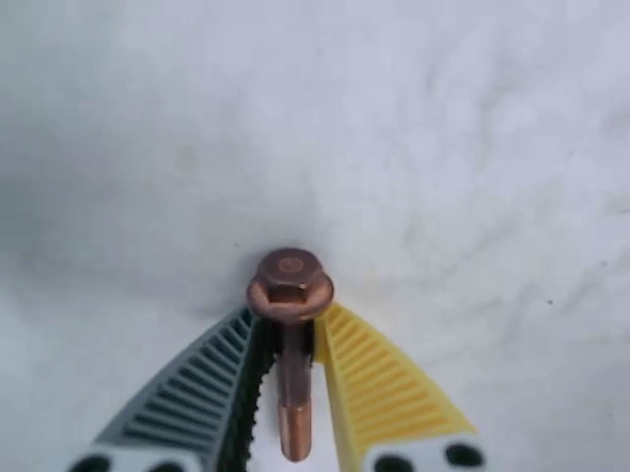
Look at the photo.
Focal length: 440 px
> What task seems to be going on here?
A gripper seems to be picking up or holding a bolt.
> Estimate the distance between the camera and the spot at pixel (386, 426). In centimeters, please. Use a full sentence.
From the lens, the spot at pixel (386, 426) is about 8.4 centimetres away.
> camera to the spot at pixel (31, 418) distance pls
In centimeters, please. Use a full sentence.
The camera sees the spot at pixel (31, 418) at a depth of 13.8 centimetres.
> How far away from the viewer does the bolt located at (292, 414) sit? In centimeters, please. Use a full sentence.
The camera is separated from the bolt located at (292, 414) by 12.4 centimetres.
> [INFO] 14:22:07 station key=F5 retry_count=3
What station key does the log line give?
F5
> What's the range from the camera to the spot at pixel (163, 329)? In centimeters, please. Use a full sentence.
The spot at pixel (163, 329) appears at a camera distance of 12.4 centimetres.
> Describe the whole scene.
A flanged, copper-brown bolt is between two ribbed gripper fingers, one dark grey and one yellow, at the bottom of the view. Behind them is a pale, whitish surface with faint marks and a few dark specks. The rest of the surface in view looks empty.
